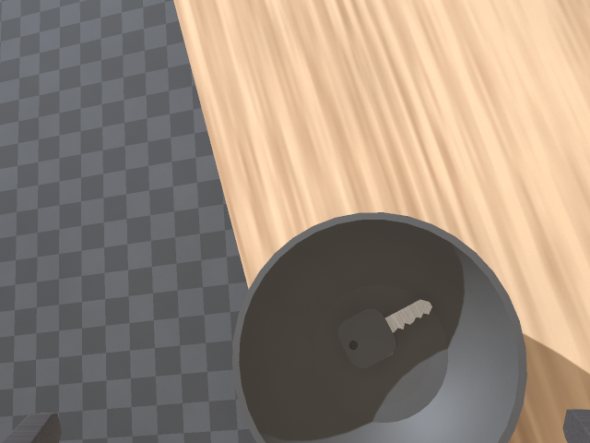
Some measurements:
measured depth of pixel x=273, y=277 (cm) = 23.6
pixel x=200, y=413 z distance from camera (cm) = 26.8
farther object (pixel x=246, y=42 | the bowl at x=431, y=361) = pixel x=246, y=42
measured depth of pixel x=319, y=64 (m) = 0.286
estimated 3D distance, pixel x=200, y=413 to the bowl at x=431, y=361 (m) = 0.115
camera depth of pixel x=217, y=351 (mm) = 272
